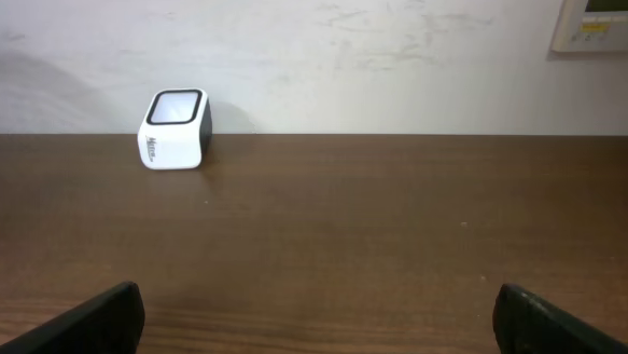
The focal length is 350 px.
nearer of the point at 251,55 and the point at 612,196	the point at 612,196
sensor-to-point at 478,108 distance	59.1 centimetres
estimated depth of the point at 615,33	51.0 centimetres
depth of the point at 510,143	58.2 centimetres
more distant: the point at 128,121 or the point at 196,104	the point at 128,121
